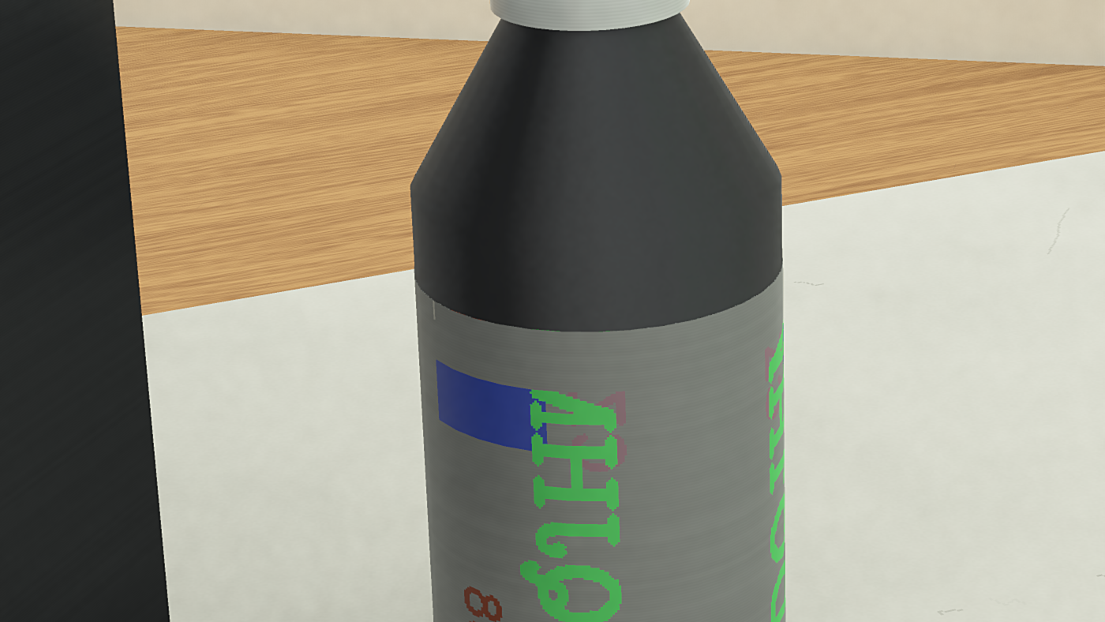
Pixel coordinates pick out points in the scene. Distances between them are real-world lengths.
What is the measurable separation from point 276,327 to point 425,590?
0.444ft

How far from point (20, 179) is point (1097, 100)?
262.1 centimetres

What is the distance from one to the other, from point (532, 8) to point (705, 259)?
4.5 cm

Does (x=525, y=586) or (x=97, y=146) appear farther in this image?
(x=525, y=586)

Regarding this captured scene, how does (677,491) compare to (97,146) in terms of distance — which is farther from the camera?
(677,491)

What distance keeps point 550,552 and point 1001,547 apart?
0.416ft

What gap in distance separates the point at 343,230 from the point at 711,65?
2232 mm

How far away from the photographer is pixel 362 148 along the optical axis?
2891mm

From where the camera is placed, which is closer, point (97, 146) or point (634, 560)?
point (97, 146)

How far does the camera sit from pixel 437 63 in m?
3.142

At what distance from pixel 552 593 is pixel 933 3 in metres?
2.669

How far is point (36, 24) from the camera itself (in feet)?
1.328

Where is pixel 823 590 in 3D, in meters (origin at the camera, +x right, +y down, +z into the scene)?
(0.048, 0.050, 0.537)

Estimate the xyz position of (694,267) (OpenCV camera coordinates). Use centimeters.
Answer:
(2.1, -0.6, 44.0)

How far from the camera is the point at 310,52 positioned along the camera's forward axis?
10.486 feet

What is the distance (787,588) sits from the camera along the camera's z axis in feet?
1.767

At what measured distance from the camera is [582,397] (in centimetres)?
44.4

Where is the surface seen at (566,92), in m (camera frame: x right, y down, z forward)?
(0.002, -0.032, 0.439)

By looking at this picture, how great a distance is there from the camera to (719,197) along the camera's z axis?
0.442 meters

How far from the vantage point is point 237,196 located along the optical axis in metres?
2.772

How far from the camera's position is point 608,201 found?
436 millimetres
